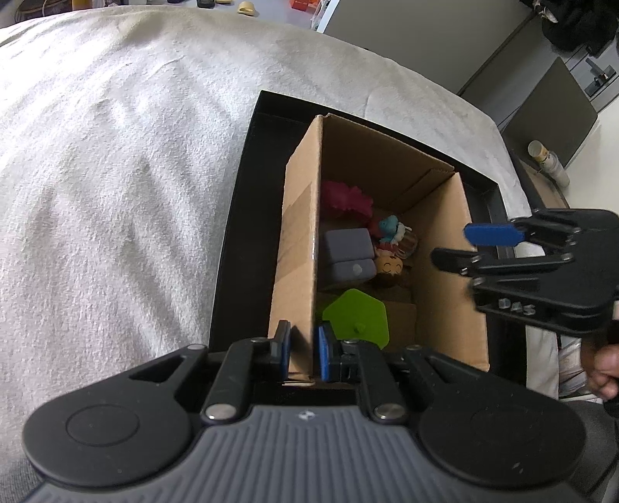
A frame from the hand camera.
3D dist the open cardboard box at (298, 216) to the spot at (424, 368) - 14 cm.
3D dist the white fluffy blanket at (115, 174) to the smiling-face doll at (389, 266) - 30 cm.
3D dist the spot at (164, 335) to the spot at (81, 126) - 29 cm.
